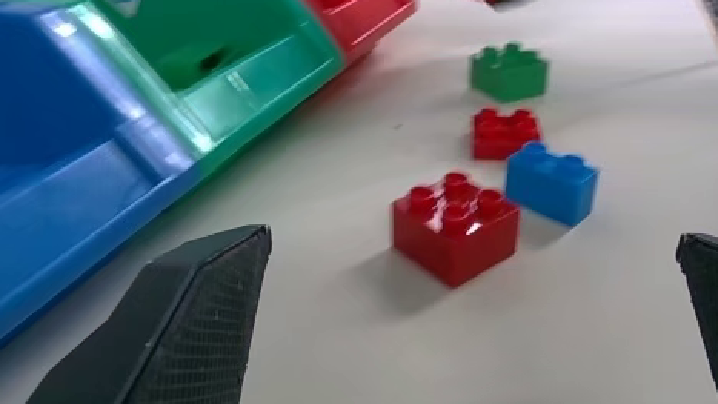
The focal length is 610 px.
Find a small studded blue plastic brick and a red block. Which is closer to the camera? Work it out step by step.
Small studded blue plastic brick: pixel (554, 186), depth: about 23.3 cm
Red block: pixel (455, 226), depth: about 19.7 cm
Compare the depths: 19.7 < 23.3
Closer to the camera: red block
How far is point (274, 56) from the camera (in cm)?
27.4
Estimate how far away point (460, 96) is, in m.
0.35
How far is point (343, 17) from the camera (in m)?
0.33
